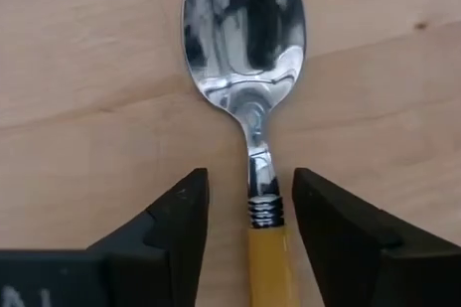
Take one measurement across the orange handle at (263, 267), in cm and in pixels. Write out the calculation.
Real size ≈ 1.2 cm
Endpoints: (249, 268), (289, 266)
Size in pixels = sqrt((289 - 249)^2 + (268 - 266)^2) = 40 px
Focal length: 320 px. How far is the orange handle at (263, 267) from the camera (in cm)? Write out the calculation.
Depth = focal length * real size / size in pixels = 320 * 1.2 / 40 = 9.6 cm
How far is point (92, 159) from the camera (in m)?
0.10
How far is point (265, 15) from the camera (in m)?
0.10
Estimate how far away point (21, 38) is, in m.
0.10
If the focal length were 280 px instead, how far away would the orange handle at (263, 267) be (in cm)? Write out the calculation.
Depth = focal length * real size / size in pixels = 280 * 1.2 / 40 = 8.4 cm
